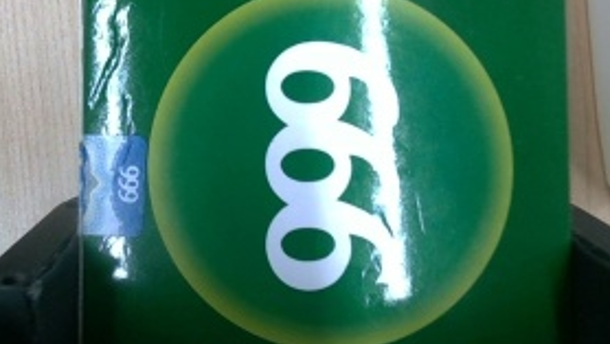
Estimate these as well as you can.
Roughly how far is point (71,158) from point (286,338) in the actual scene (cm)?
10.2 cm.

I'd like the distance from the camera to point (60,261). (in cm)
6.7 cm.

What's the z-distance of point (55,16) from the camera (cm)?
14.4 cm.

Find the real distance, not the image one, between point (53,235) and point (49,95). (in cm)
8.6 cm.

Is it the case that point (71,158) lies farther from the camera than point (286,338)?
Yes.

Kindly provide the distance between point (3,169) and point (60,261). (in cm)
9.3 cm.

What is the depth value of point (53,235) (cm)?
7.3 cm.

